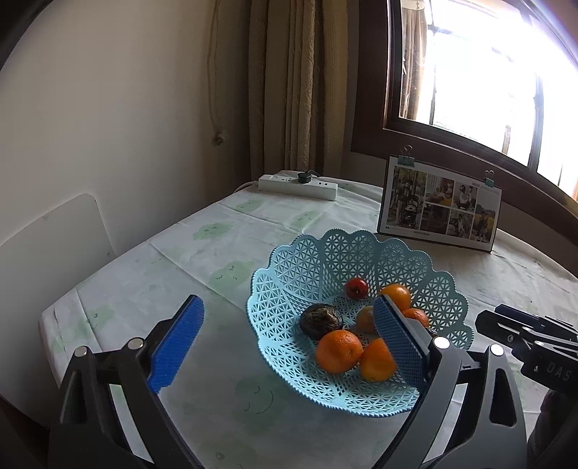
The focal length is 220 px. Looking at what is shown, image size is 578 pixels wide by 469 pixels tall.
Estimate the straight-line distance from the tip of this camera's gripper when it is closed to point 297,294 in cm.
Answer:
10.6

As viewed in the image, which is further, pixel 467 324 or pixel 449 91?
pixel 449 91

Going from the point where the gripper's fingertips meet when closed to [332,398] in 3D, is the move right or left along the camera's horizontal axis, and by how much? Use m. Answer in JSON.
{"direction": "right", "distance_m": 0.032}

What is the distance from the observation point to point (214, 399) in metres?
0.140

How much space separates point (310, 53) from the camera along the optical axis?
1.760 ft

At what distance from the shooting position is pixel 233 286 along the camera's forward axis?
0.255 meters

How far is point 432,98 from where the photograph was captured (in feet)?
2.415

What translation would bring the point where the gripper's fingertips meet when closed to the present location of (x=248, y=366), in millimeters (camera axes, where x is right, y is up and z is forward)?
(-33, -81, 40)

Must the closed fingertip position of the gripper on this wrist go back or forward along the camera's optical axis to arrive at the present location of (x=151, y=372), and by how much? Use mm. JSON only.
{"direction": "back", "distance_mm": 74}

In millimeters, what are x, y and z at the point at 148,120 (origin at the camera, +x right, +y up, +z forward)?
(-389, 326, 473)

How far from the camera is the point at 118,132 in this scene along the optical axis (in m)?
0.408

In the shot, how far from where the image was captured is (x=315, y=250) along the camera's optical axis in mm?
259

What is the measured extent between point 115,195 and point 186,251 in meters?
0.378

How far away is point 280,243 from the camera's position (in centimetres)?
33.4

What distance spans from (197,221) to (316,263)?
0.799 feet

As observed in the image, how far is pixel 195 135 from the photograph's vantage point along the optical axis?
63.6cm

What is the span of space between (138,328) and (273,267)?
166 millimetres

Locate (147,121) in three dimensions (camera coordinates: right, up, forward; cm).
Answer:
(-39.0, 32.4, 47.3)

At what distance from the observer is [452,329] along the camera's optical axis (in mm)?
154

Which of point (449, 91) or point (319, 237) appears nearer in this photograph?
point (319, 237)

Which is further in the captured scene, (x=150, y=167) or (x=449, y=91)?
(x=449, y=91)

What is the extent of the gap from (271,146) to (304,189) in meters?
0.387

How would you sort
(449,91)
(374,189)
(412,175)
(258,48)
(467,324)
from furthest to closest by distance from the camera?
(449,91), (258,48), (374,189), (412,175), (467,324)

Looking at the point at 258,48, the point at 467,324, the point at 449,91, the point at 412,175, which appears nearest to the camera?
the point at 467,324

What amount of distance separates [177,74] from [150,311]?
658 millimetres

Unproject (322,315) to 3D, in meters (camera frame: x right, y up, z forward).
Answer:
(0.033, -0.072, 0.190)

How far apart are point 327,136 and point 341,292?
0.629 m
